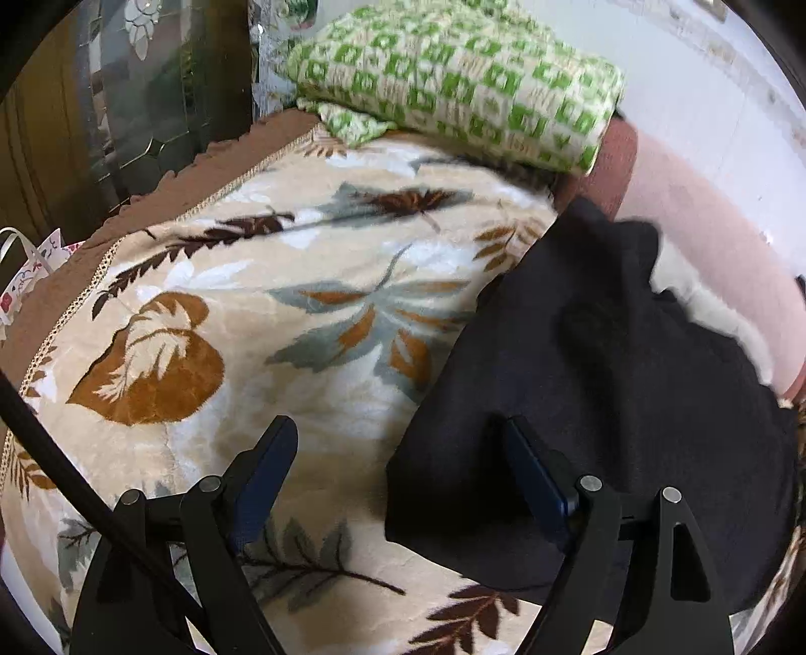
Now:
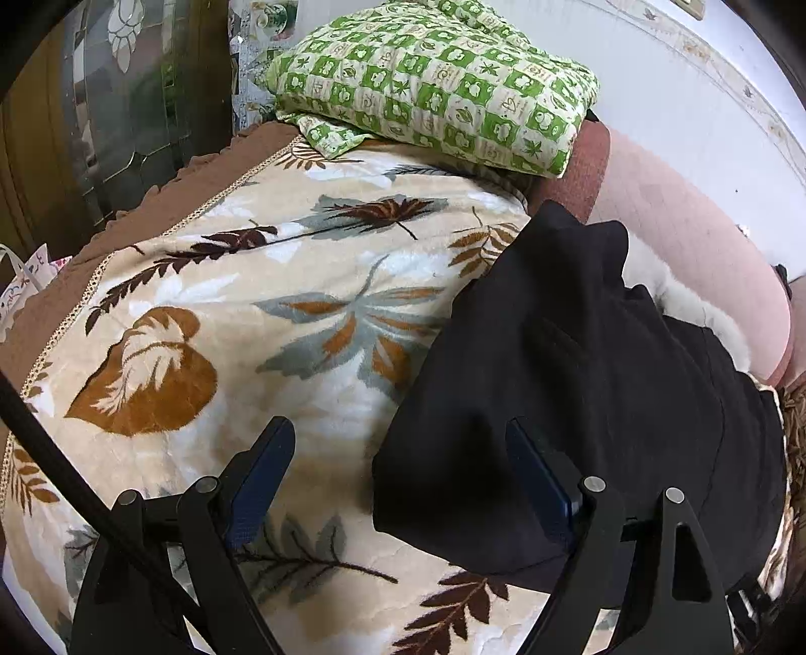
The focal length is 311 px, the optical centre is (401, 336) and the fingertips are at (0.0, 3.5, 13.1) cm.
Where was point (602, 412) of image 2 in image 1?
[640, 420]
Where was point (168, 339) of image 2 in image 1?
[174, 325]
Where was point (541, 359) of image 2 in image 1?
[577, 360]
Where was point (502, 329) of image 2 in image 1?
[536, 325]
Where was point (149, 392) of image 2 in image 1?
[151, 380]
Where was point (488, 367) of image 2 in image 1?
[520, 367]
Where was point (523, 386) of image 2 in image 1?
[557, 388]
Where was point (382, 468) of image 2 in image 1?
[398, 472]
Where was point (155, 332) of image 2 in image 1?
[161, 318]
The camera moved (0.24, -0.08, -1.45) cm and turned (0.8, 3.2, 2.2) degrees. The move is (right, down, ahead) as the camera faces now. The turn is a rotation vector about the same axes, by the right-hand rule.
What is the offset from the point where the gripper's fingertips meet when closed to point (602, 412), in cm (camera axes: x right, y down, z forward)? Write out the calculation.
Same point in image 1: (640, 420)
Lens distortion: too large to triangulate
Depth by eye ≈ 12.1 cm
Right of the camera ≈ 9.5 cm
Down from the camera ≈ 3.6 cm
From the fingertips = (right, down, depth) - fingertips = (9.5, 3.6, 12.1) - (0.0, 3.5, 13.1) = (9.5, 0.1, -1.0) cm
Would the fingertips close on that exact spot? no
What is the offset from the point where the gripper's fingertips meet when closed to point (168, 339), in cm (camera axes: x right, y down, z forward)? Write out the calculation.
Same point in image 1: (174, 325)
Lens distortion: too large to triangulate
Depth by eye ≈ 17.4 cm
Right of the camera ≈ -16.4 cm
Down from the camera ≈ 0.2 cm
From the fingertips = (right, down, depth) - fingertips = (-16.4, 0.2, 17.4) - (0.0, 3.5, 13.1) = (-16.4, -3.3, 4.3) cm
Would the fingertips close on that exact spot? no
